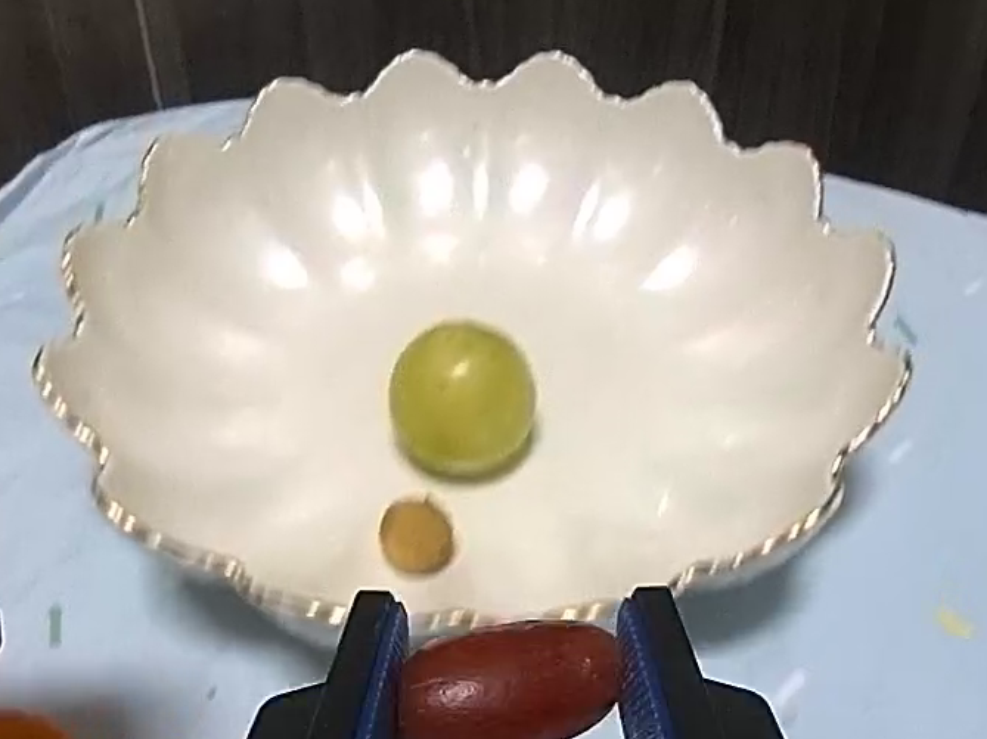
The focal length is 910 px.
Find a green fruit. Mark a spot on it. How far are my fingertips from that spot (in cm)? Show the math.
Where the fingertips would meet: pixel (515, 630), depth ≈ 12.9 cm
Green fruit: pixel (459, 382), depth ≈ 28.0 cm
Ahead = object depth - fingertip depth = 28.0 - 12.9 = 15.1 cm
Right of the fingertips ≈ -1.6 cm
Down from the fingertips ≈ -3.5 cm
Straight-line distance = √(ahead² + right² + down²) = √(15.1² + (-1.6)² + (-3.5)²) = 15.6 cm
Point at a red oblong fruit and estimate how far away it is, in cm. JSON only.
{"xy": [492, 696], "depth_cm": 10.3}
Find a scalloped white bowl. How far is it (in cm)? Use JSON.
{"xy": [672, 283], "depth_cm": 36.2}
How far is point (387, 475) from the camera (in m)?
0.301
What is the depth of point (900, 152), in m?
0.535
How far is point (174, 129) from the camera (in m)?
0.473
